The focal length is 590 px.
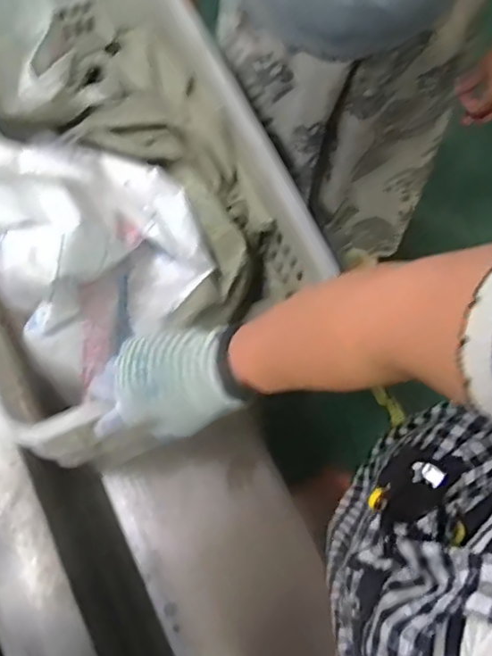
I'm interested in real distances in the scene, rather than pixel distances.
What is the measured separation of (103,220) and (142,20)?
342mm

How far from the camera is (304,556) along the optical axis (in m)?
0.796

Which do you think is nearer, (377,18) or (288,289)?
(288,289)

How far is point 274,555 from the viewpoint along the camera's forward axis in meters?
0.793

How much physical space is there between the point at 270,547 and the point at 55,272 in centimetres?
48.0

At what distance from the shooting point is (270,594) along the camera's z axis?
0.776 metres

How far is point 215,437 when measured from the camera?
32.58 inches

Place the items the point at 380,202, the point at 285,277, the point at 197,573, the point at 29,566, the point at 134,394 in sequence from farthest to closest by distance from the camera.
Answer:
the point at 380,202 → the point at 197,573 → the point at 285,277 → the point at 29,566 → the point at 134,394

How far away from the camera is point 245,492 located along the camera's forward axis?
2.674 ft

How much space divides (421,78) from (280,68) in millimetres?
235

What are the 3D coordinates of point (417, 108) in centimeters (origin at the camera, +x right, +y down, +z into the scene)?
(29.2, -37.5, 108.8)

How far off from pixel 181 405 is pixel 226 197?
0.269 m

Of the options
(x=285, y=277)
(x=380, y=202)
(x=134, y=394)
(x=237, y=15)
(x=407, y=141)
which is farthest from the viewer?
(x=380, y=202)

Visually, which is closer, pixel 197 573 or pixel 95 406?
pixel 95 406

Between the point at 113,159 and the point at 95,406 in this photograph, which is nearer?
the point at 95,406

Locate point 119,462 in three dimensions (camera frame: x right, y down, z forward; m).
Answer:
(-0.177, 0.188, 0.805)

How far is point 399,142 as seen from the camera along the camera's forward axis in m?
1.207

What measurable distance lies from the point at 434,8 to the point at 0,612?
973 mm

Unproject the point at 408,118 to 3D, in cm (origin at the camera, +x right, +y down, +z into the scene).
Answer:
(28.3, -36.6, 110.9)

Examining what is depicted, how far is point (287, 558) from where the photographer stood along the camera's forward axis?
793 millimetres

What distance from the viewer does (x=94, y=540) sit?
30.50 inches

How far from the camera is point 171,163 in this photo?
2.068ft

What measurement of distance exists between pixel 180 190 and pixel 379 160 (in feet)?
2.415
